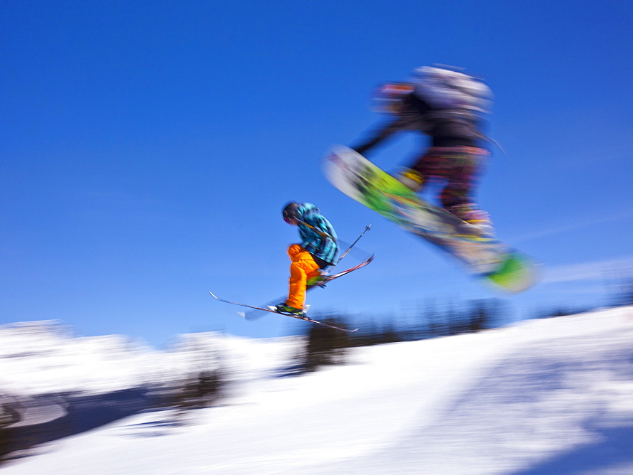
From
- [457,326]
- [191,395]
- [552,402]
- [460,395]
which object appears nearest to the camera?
[552,402]

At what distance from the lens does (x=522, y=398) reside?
364 centimetres

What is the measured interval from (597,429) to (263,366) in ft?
21.7

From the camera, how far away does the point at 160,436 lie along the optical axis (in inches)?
230

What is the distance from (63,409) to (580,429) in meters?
8.75

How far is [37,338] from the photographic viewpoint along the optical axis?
11.5 m

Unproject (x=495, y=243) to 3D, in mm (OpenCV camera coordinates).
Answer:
(1507, 50, 4045)

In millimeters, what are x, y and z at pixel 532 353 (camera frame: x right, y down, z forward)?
(2054, 1104, 4577)

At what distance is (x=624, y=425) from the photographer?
2.90 meters

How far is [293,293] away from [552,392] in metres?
2.30

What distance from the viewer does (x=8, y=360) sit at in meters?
10.4

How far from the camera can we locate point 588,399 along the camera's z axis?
11.0 ft

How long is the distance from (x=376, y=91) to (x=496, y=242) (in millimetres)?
1617

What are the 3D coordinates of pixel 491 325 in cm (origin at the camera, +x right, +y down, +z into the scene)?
(346, 173, 948)

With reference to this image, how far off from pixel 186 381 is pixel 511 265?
572 centimetres

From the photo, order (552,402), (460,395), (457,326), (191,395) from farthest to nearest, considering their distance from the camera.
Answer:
(457,326) → (191,395) → (460,395) → (552,402)

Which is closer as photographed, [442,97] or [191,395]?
[442,97]

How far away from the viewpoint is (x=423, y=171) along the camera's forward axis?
390 centimetres

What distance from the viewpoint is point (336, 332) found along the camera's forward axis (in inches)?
343

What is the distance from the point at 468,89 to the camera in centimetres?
368

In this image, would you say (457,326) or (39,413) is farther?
(457,326)

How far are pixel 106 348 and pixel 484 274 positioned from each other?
35.7 feet

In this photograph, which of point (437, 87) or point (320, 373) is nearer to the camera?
point (437, 87)
